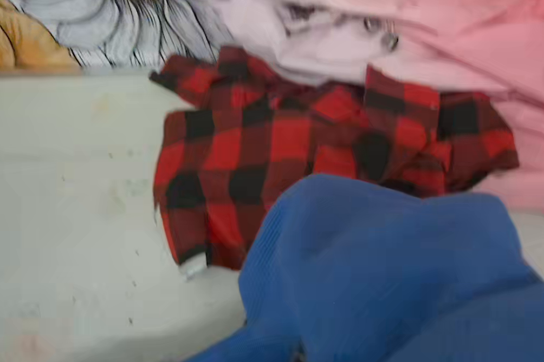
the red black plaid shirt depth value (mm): 342
